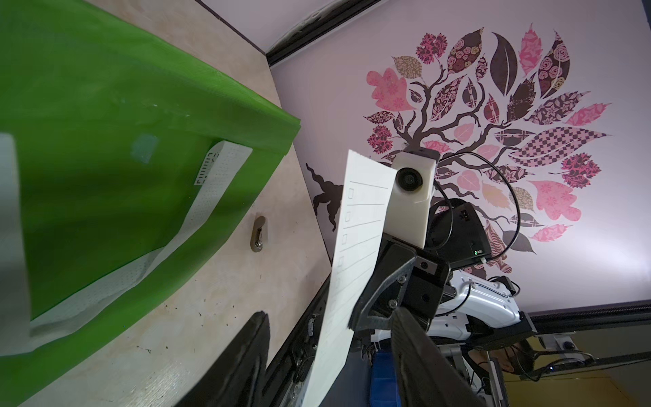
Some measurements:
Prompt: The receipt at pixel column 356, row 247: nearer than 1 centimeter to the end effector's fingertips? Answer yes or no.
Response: no

